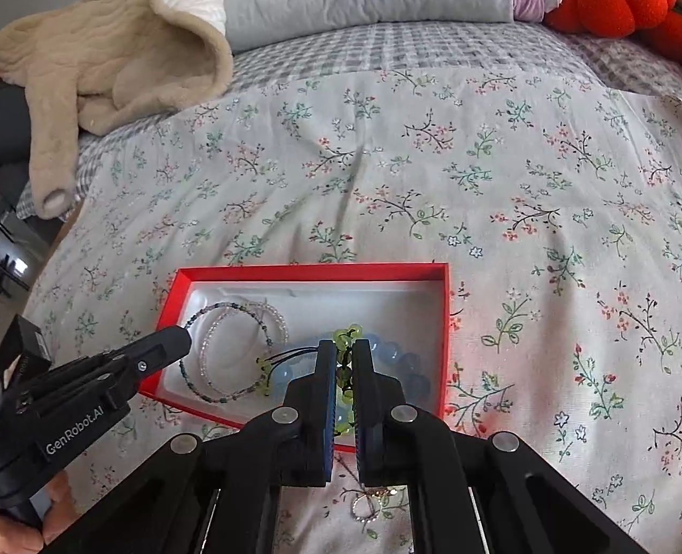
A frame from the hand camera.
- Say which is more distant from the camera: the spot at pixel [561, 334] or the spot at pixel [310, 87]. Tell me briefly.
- The spot at pixel [310, 87] is further away.
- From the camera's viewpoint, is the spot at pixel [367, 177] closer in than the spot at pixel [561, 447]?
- no
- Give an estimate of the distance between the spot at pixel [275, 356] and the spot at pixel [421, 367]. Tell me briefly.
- Looks like 8.1 cm.
